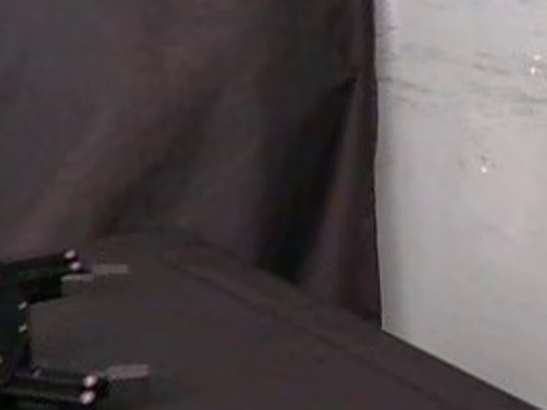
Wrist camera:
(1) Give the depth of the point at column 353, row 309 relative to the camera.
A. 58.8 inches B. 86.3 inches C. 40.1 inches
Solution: C.
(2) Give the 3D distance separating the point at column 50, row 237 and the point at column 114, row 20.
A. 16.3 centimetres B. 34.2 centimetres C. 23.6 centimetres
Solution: C.
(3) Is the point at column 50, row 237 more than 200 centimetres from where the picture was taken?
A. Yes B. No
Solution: B.
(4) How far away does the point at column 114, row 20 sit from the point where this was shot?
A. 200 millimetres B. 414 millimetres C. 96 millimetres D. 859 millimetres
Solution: D.
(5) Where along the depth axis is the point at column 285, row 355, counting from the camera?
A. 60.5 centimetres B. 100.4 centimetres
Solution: A.
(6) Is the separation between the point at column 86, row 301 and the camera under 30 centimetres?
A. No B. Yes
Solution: A.
